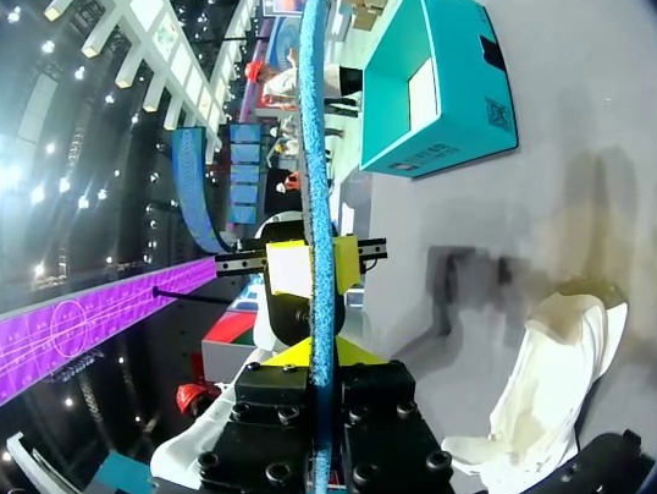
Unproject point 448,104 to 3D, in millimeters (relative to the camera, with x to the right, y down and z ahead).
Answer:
(141, -165, 246)

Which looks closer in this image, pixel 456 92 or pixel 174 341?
pixel 456 92

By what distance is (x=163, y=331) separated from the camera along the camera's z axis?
6.45 metres

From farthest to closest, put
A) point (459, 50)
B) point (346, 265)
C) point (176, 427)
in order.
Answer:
1. point (176, 427)
2. point (459, 50)
3. point (346, 265)

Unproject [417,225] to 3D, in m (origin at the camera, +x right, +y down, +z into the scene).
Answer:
(0.214, -0.052, 0.600)

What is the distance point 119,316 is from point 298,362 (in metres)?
7.67

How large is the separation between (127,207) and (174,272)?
110.39 inches

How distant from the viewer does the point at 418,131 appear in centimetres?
30.6

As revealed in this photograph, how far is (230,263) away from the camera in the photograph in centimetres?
18.0

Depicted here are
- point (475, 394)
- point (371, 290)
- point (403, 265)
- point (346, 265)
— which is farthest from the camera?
point (371, 290)

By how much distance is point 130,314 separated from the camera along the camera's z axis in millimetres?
5554

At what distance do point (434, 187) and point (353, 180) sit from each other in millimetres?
4115

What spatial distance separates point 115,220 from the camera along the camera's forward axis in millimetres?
4878

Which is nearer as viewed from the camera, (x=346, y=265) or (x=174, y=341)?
(x=346, y=265)

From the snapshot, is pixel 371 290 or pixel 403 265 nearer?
pixel 403 265

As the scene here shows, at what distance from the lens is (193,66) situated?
5873 mm

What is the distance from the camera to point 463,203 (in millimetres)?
415

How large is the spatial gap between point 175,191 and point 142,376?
5.97m

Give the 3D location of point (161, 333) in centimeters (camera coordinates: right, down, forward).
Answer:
(-508.3, 265.1, 643.0)

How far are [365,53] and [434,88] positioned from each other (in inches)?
172.58

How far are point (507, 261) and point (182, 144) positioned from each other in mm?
8348

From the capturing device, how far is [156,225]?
6.67 metres

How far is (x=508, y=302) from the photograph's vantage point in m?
0.29
